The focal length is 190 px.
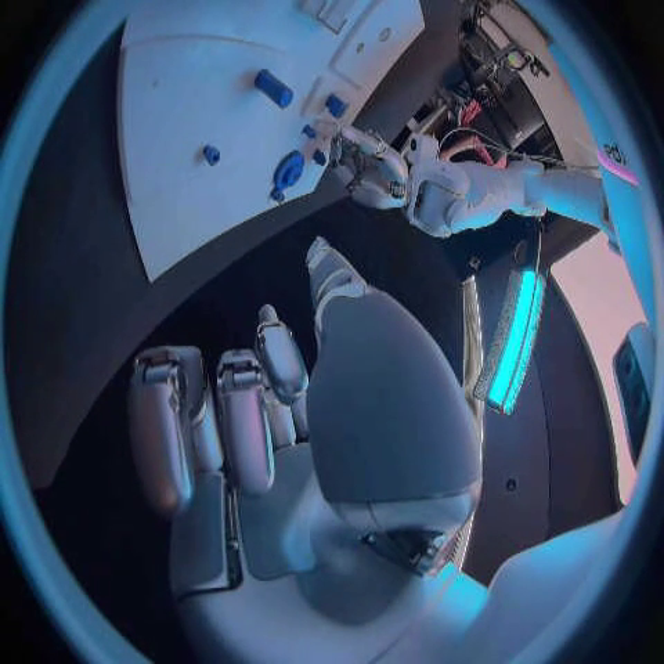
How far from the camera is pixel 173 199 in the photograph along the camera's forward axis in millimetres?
130

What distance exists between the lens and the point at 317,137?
0.824 feet

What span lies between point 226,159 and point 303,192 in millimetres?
265

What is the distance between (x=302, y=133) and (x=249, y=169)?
0.095 meters

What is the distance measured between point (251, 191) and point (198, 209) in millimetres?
92

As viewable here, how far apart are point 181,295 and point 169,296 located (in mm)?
31

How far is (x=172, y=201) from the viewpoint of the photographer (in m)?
0.130

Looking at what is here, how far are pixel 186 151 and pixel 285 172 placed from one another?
178mm

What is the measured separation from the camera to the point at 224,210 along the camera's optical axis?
0.219 m

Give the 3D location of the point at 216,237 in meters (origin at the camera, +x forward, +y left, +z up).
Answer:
(0.253, 0.173, 0.120)

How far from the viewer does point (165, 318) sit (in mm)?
266

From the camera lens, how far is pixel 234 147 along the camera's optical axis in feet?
0.483

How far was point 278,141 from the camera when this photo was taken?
7.75 inches

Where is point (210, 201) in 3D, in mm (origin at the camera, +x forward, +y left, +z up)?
(181, 139, 127)

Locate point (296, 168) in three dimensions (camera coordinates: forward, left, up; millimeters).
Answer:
(259, 48, 214)

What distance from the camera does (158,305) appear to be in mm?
225

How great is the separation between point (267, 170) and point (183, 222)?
0.136m

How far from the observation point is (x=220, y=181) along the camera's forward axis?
0.170 meters
